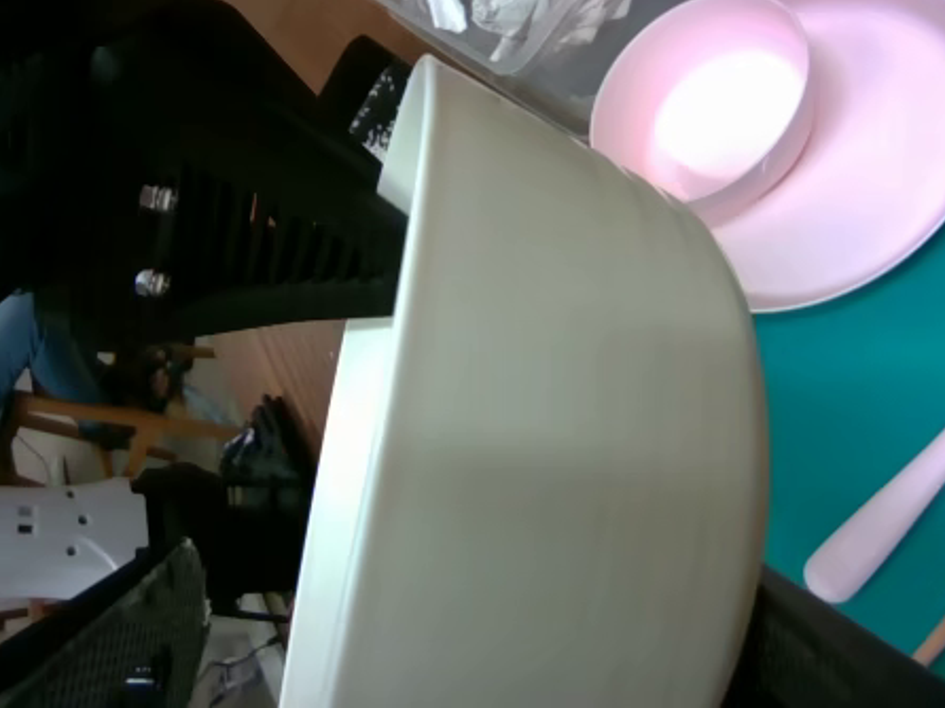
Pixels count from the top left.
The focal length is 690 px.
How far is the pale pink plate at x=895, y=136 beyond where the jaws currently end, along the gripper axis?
about 26.4 centimetres

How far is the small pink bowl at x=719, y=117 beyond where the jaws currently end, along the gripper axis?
about 33.3 centimetres

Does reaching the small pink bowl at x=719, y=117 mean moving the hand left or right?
right

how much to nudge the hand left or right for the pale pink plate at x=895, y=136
right: 21.4 centimetres

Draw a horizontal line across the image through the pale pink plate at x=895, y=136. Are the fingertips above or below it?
below

